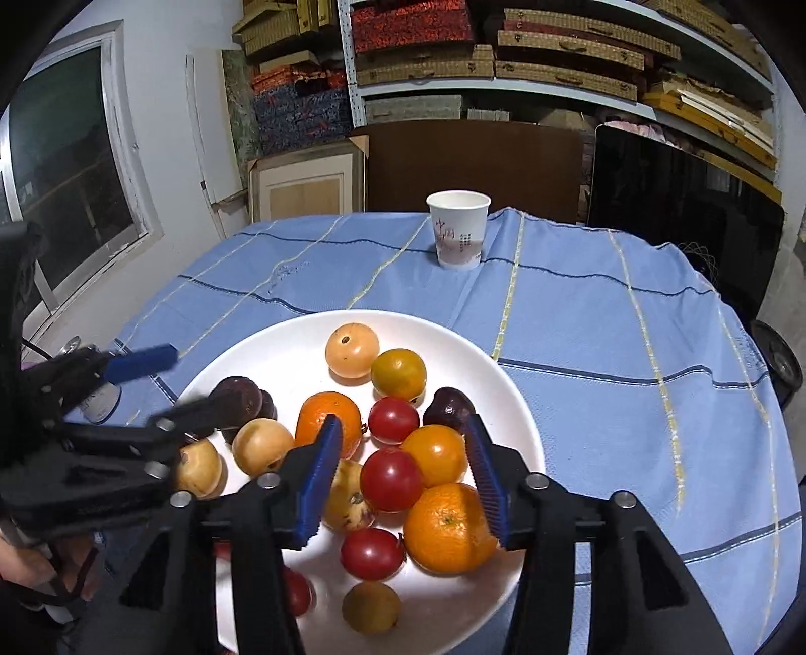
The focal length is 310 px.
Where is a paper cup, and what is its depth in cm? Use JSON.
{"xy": [457, 212], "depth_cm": 30.5}
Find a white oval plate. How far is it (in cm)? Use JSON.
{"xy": [283, 357], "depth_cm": 24.4}
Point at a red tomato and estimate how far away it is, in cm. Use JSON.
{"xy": [390, 474], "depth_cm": 13.1}
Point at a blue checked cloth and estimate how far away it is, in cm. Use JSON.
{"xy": [642, 378], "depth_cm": 21.2}
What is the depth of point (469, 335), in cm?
27.8
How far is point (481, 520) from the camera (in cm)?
11.7
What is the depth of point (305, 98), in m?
1.04
